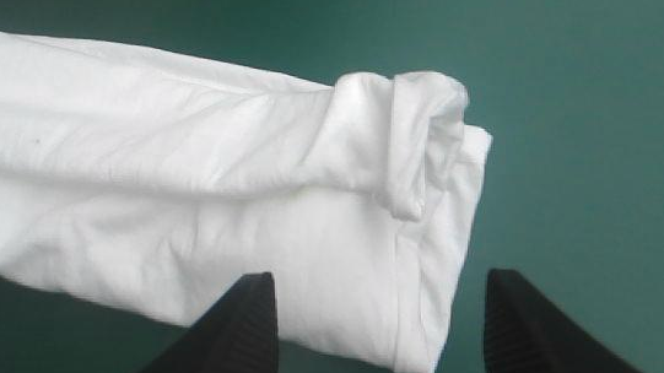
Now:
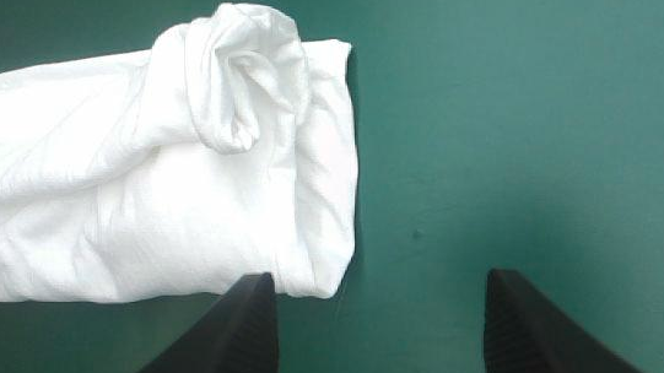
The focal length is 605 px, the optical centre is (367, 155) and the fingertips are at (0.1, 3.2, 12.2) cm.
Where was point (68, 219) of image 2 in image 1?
[150, 221]
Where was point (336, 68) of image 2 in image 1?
[479, 155]
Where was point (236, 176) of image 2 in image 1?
[373, 237]
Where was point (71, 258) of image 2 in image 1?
[141, 264]
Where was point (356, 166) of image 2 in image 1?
[463, 255]
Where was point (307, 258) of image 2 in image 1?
[423, 339]
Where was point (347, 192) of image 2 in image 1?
[451, 278]
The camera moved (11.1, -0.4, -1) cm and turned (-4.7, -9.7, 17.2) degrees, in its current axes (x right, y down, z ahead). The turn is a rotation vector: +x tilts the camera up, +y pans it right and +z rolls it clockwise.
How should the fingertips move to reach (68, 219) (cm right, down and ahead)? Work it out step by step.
Same point in image 1: (150, 221)
Lens distortion: small
With the camera's turn undone = (150, 221) rotated by (4.7, 9.7, -17.2) degrees = (280, 213)
Shift in x = 280 − 68 = 212 px
Pixels from centre = 280 − 367 = -87 px
Depth = (focal length × move right − pixels from centre × move ahead) / shift = (605 × 11.1 − (-87) × (-1)) / 212 = (6715.5 − 87) / 212 = 6628.5 / 212 = 31.3 cm
Right of the camera ≈ -15.3 cm
Down from the camera ≈ 3.2 cm
From the fingertips = (right, down, depth) − fingertips = (-15.3, 3.2, 31.3) − (0.1, 3.2, 12.2) = (-15.4, 0.0, 19.1) cm
Between the fingers? no
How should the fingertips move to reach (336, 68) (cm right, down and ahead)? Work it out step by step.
Same point in image 1: (479, 155)
Lens distortion: small
With the camera's turn undone = (479, 155) rotated by (4.7, 9.7, -17.2) degrees = (576, 54)
Shift in x = 576 − 336 = 240 px
Pixels from centre = 576 − 367 = 209 px
Depth = (focal length × move right − pixels from centre × move ahead) / shift = (605 × 11.1 − 209 × (-1)) / 240 = (6715.5 − (-209)) / 240 = 6924.5 / 240 = 28.9 cm
Right of the camera = (x − centre x) × depth / focal length = (336 − 367) × 28.9 / 605 = -1.5 cm
Down from the camera = (y − centre y) × depth / focal length = (68 − 155) × 28.9 / 605 = -4.2 cm
From the fingertips = (right, down, depth) − fingertips = (-1.5, -4.2, 28.9) − (0.1, 3.2, 12.2) = (-1.6, -7.4, 16.7) cm
Between the fingers? no
